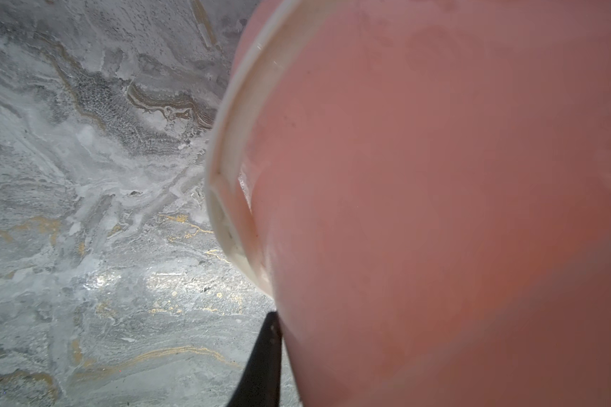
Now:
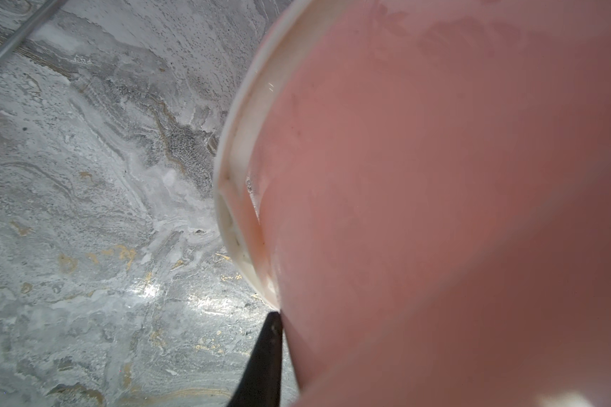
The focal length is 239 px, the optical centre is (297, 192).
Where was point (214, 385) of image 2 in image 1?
[177, 344]
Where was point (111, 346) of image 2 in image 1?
[51, 326]
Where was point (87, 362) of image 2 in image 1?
[24, 347]
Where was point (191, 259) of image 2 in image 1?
[130, 223]
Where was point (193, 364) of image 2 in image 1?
[152, 328]
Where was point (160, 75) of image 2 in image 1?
[48, 9]
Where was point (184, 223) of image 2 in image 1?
[115, 185]
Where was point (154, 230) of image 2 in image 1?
[78, 196]
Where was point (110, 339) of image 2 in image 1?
[48, 318]
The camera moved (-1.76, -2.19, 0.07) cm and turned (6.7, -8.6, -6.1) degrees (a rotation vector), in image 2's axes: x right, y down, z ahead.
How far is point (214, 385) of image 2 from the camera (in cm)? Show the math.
In image 1: (177, 344)
Lens distortion: small, but non-square pixels can throw off triangulation
Depth: about 24.4 cm
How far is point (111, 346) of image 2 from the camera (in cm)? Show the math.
In image 1: (51, 326)
Lens distortion: small, but non-square pixels can throw off triangulation
Depth: about 21.5 cm
